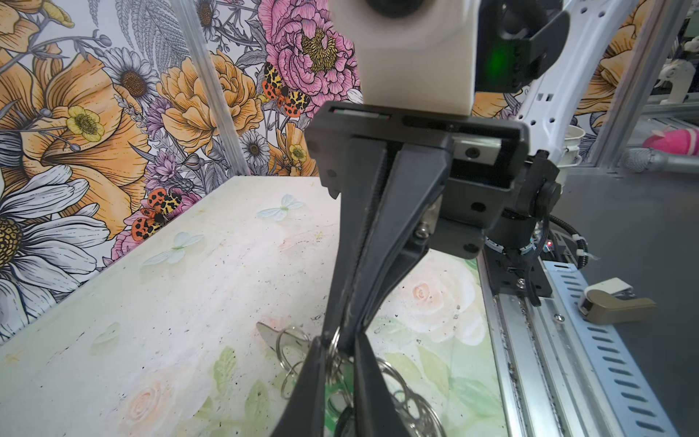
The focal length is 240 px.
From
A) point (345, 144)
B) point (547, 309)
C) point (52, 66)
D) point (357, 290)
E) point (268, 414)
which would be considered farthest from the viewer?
point (52, 66)

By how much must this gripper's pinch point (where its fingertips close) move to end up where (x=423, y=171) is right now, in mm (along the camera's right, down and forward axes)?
(33, -66, 4)

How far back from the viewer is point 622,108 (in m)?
0.503

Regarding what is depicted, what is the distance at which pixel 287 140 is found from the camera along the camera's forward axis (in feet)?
2.689

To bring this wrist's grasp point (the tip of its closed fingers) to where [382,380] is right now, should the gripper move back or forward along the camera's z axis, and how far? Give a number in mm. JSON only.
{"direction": "back", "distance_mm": 24}

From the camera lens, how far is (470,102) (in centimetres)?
10.3

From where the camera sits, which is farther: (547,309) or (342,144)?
(547,309)

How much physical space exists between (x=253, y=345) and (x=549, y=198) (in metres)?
0.431

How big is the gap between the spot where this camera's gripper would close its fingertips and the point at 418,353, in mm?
246

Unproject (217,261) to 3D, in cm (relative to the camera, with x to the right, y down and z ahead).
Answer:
(-24.8, 9.4, 49.0)

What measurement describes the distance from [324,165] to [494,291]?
0.336m

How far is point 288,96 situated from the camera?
0.741 meters

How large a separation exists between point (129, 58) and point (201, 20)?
0.233m

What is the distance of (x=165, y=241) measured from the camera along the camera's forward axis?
579 millimetres

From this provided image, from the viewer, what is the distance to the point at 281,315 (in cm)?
36.6

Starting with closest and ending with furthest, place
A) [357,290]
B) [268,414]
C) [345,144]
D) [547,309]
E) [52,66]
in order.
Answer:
[357,290]
[345,144]
[268,414]
[547,309]
[52,66]

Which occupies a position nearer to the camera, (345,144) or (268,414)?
(345,144)

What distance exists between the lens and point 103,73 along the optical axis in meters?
0.539

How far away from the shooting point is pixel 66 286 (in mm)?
495

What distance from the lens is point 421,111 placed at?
114 millimetres

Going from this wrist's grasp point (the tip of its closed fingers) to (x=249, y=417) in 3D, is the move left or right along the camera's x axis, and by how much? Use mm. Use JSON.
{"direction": "left", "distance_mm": 100}

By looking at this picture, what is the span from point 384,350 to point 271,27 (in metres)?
0.753

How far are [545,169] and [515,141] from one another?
290 mm

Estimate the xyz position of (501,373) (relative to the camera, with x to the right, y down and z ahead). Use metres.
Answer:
(0.174, 0.166, 0.268)

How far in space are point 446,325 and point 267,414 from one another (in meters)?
0.232

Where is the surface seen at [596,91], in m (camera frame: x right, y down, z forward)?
(0.536, -0.234, 0.514)

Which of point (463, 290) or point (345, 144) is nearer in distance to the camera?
point (345, 144)
